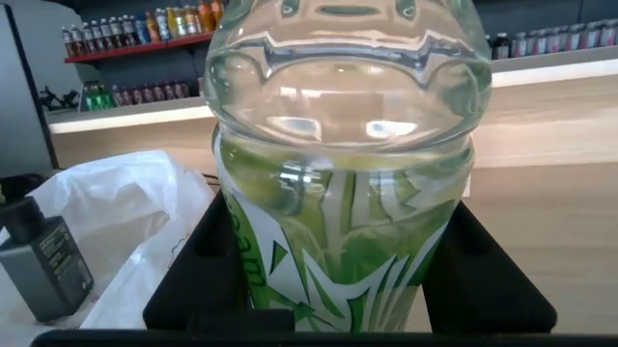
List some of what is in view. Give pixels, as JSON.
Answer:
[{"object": "bottle", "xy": [344, 145]}]

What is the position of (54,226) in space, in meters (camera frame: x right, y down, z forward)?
(-0.287, 0.059, 0.358)

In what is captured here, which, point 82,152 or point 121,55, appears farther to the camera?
point 121,55

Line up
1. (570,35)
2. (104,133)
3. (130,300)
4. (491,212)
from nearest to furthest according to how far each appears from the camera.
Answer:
(130,300), (491,212), (104,133), (570,35)

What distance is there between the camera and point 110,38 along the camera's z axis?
1.866 meters

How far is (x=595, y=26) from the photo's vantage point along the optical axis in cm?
151.6

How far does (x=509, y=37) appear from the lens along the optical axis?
5.711 feet

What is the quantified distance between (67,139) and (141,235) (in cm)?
40.8

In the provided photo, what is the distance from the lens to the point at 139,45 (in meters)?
1.878

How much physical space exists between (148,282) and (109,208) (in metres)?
0.257

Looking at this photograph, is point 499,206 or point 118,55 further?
point 118,55

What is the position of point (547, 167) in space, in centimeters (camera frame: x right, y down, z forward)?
(37.6, -1.2, 48.7)

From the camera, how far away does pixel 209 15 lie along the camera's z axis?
1.875 metres

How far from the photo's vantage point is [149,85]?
201.5 centimetres

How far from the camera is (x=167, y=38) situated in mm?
1899

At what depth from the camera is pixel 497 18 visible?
5.625ft

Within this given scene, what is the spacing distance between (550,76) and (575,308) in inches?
13.55

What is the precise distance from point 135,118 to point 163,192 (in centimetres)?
27.4
